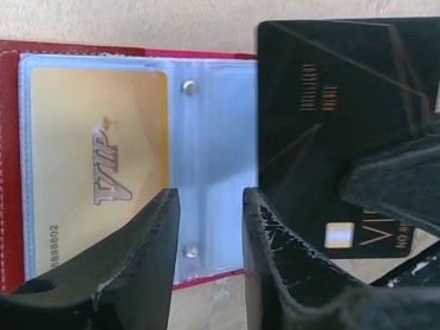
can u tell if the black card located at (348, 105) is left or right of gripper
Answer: right
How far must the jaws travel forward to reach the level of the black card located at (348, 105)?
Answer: around 1.3 centimeters
